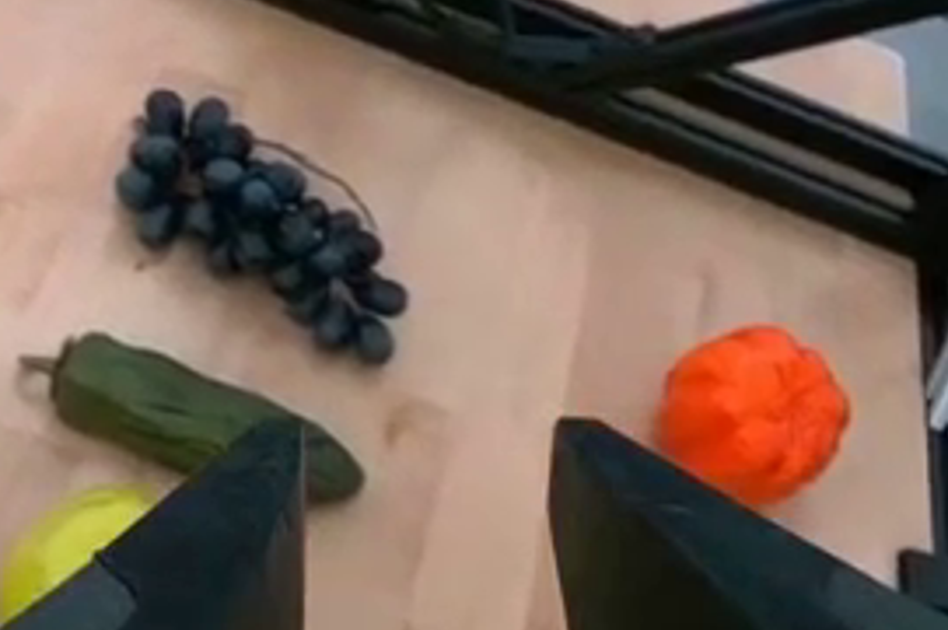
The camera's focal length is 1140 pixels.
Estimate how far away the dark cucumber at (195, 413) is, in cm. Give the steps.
Real span ≈ 3.6 cm
Edge pixels: (174, 466), (210, 379)
Span in pixels = √((210 − 174)² + (466 − 379)²) = 94 px
Depth = focal length × real span / span in pixels = 1140 × 3.6 / 94 = 43.7 cm
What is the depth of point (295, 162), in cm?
55.8
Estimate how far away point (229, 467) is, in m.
0.10
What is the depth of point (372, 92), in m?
0.60
